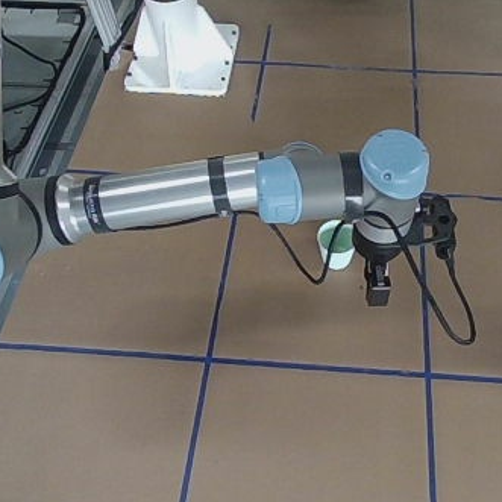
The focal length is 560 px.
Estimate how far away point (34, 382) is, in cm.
100.1
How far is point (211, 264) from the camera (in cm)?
113.5
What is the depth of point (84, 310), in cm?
108.0
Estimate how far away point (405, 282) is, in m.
1.115
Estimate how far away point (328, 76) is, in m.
1.451
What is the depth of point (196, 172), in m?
0.737
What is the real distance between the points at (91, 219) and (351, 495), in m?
0.589
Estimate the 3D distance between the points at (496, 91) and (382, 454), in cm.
92.4
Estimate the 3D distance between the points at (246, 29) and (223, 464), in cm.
111.7
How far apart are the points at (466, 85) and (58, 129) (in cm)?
179.9
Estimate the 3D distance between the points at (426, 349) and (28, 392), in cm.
71.8
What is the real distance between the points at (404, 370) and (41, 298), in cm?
70.9
